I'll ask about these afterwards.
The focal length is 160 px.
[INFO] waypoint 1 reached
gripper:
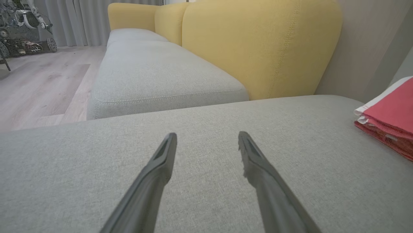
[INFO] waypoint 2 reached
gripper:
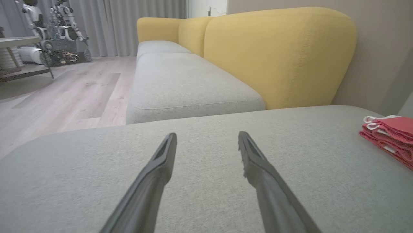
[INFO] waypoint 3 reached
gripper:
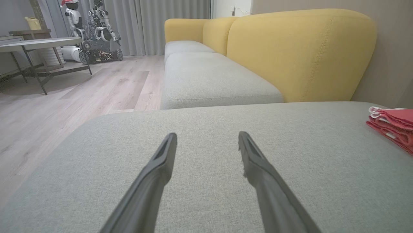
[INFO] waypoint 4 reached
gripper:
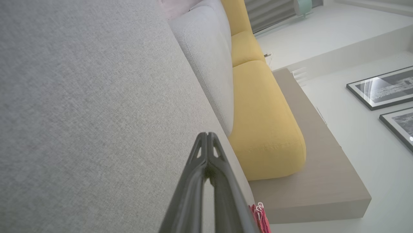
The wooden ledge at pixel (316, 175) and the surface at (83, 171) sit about 106.0 cm from each other.
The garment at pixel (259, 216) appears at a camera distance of 48.2 cm.
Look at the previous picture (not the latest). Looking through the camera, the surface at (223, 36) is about 159.6 cm away.
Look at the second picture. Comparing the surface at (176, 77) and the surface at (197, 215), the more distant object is the surface at (176, 77).
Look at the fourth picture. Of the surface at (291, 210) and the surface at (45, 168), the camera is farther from the surface at (291, 210).
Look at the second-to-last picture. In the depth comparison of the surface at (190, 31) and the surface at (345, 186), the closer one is the surface at (345, 186).
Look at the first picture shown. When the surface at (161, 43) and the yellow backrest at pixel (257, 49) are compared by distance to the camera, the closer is the yellow backrest at pixel (257, 49).
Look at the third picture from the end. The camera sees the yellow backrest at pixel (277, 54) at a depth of 64.1 cm.
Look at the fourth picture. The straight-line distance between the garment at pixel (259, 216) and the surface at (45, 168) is 53.2 cm.
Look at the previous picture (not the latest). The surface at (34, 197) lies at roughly 23.0 cm from the camera.
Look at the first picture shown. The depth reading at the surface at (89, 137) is 24.7 cm.
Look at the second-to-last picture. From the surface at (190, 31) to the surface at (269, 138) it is 274.6 cm.
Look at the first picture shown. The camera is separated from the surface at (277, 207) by 5.9 cm.
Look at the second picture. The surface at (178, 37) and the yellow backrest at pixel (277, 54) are 227.3 cm apart.
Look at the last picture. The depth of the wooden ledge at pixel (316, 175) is 86.8 cm.
